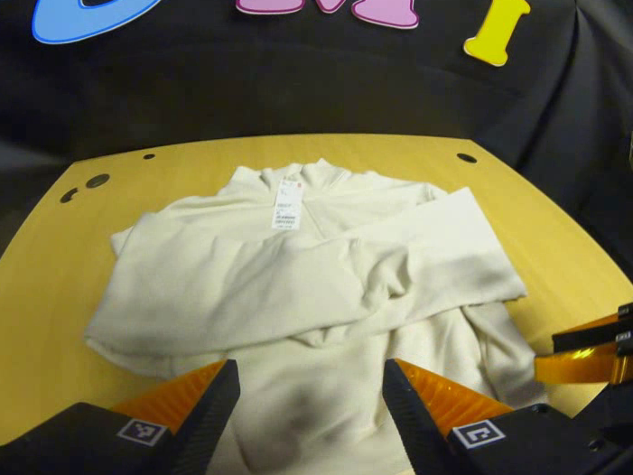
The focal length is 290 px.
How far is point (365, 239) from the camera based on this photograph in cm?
32.6

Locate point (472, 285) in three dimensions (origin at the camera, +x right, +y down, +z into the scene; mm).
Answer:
(158, 55, 259)

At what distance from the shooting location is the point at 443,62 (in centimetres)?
52.1

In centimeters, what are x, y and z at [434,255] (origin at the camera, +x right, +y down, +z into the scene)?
(13.5, 2.3, 31.0)

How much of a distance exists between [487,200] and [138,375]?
1.979 ft

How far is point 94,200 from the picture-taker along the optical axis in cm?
40.9

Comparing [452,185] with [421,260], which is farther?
[452,185]

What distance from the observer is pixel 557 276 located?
318 millimetres

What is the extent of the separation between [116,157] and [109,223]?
30.2 centimetres

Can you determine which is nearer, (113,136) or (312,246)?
(312,246)

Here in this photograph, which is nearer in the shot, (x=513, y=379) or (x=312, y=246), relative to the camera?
(x=513, y=379)

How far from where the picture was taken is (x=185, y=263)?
29.3cm

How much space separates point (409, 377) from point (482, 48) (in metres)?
0.811

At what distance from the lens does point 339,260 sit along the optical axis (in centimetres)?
29.1

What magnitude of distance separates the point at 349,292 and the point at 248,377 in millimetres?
124

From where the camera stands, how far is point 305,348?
0.763 feet

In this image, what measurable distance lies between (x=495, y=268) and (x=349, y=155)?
0.397 metres

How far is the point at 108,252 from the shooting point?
1.044 ft

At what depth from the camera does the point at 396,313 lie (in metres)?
0.251

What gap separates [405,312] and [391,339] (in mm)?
33

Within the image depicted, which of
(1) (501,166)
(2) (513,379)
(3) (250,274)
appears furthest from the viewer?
(1) (501,166)

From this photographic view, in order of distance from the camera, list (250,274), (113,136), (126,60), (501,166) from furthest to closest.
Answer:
(501,166) → (113,136) → (126,60) → (250,274)

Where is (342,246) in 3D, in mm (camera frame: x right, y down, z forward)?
(28, 11, 311)
